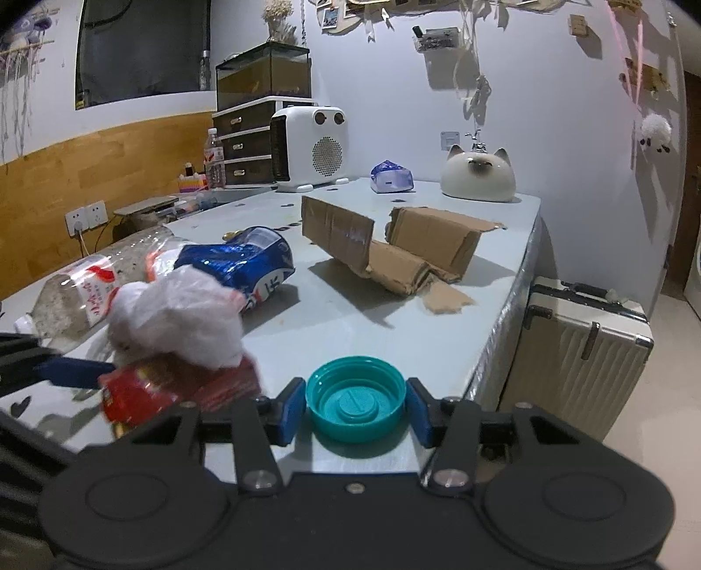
whats closer to the camera point x=213, y=367 or point x=327, y=112
point x=213, y=367
Along the viewing direction, how far away is point x=236, y=194 in centimeters?
about 93.5 cm
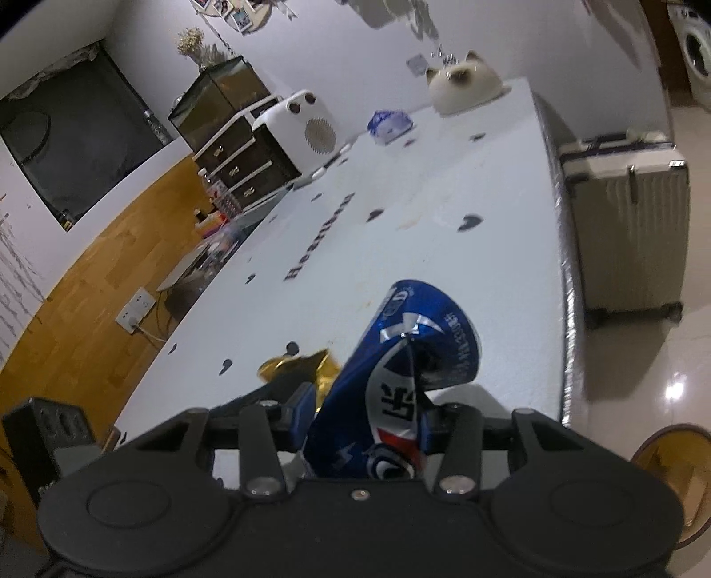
whats closer to the camera point x=354, y=362 or point x=570, y=167
point x=354, y=362
Along the viewing direction, how far away is point x=488, y=192 in centimeters?
about 33.3 cm
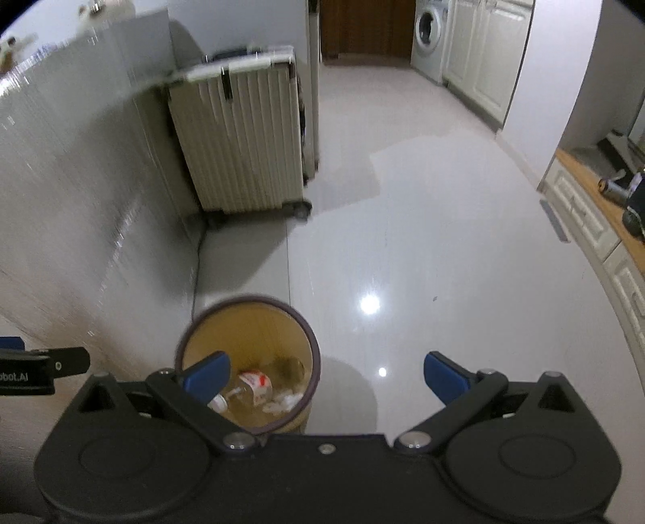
whats closer to the camera point x=225, y=55 or point x=457, y=186
point x=225, y=55
Along the viewing direction, how far away is point x=278, y=262 in centimeters?
about 89.0 cm
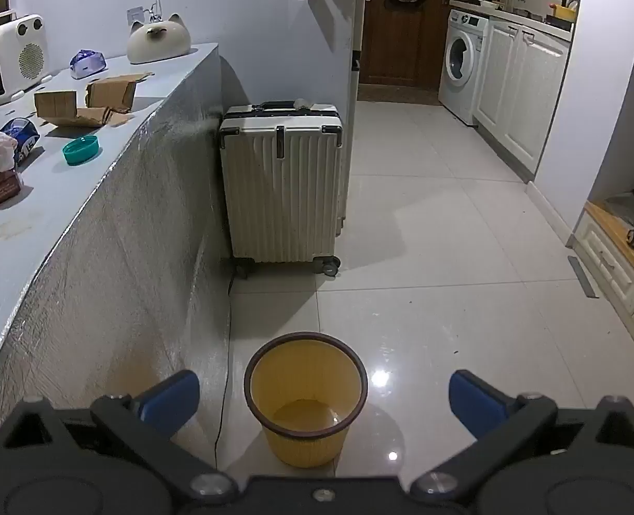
whats closer to the camera point x=441, y=63 or point x=346, y=366
point x=346, y=366
Along the viewing direction, how far away is point x=460, y=278 in centimeters?
about 134.3 cm
